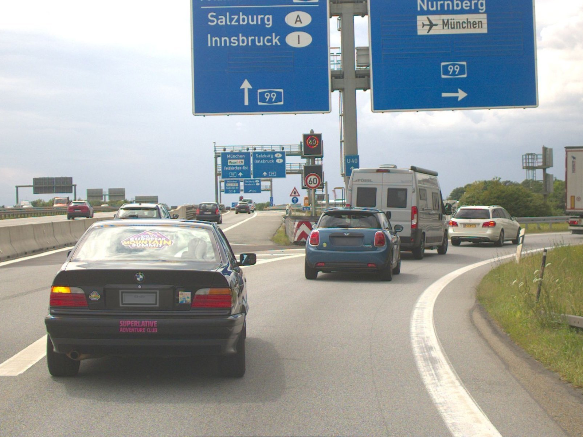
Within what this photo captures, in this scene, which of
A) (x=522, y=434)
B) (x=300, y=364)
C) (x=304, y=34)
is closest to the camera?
(x=522, y=434)

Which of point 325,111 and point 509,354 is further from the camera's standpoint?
point 325,111

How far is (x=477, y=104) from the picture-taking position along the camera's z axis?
171ft

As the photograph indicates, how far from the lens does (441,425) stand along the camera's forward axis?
864 centimetres

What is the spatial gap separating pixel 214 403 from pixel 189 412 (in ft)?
1.28

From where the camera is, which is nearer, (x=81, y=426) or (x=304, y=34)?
(x=81, y=426)

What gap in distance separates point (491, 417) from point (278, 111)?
43.4 meters

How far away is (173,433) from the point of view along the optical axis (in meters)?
8.18

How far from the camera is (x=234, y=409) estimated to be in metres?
9.22

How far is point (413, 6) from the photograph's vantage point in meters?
52.1

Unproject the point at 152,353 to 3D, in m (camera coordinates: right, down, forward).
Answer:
(-1.08, 1.04, 9.66)

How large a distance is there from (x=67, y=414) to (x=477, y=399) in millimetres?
3198

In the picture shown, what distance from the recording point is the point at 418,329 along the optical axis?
14812 millimetres

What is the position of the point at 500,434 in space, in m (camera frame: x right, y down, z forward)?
(1.36, 1.40, 8.18)

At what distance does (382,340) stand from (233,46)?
39.1 metres

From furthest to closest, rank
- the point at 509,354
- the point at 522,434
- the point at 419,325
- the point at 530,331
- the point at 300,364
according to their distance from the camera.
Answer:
the point at 419,325, the point at 530,331, the point at 509,354, the point at 300,364, the point at 522,434

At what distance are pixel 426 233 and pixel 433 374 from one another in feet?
74.8

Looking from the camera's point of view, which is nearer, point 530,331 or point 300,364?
point 300,364

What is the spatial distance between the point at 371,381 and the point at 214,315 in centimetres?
177

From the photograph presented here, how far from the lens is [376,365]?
11650 millimetres

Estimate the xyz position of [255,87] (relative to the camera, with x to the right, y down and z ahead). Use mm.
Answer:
(-1476, -5394, 51844)

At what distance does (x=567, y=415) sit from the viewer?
29.8ft

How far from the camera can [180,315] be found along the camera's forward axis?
9.73 metres
